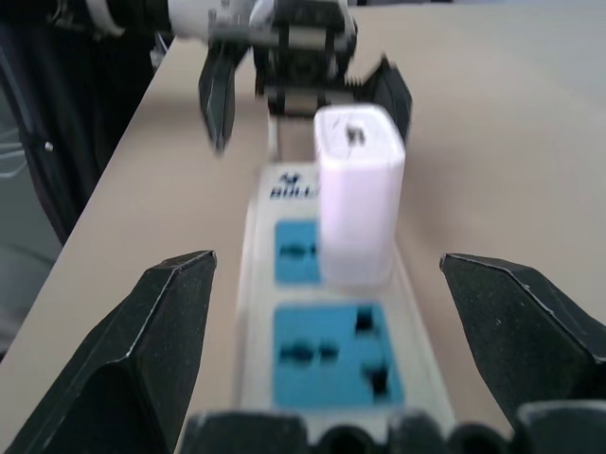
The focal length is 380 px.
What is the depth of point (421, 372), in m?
0.10
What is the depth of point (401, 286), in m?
0.13
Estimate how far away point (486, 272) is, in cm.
8.2
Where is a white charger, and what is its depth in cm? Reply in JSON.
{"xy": [361, 153], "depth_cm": 10.5}
